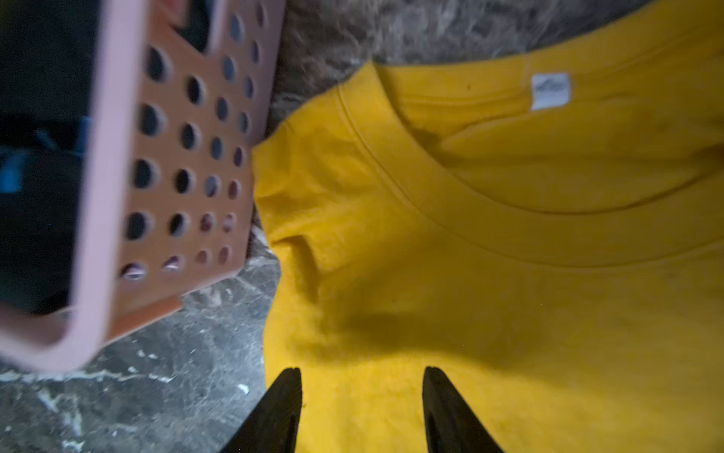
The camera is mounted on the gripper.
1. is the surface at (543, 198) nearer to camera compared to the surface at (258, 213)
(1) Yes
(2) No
1
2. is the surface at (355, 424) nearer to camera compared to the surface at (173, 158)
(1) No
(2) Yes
1
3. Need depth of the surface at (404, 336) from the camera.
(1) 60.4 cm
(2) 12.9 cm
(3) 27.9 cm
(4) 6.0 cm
2
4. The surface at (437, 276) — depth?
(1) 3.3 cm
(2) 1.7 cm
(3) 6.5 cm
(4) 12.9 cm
4
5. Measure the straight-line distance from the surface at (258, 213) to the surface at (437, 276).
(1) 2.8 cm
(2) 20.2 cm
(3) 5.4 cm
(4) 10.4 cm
4
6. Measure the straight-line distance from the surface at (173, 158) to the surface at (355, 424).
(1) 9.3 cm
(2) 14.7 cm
2
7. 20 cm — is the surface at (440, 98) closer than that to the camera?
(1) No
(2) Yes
2
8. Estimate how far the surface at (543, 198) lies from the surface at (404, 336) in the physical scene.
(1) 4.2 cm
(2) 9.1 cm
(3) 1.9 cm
2
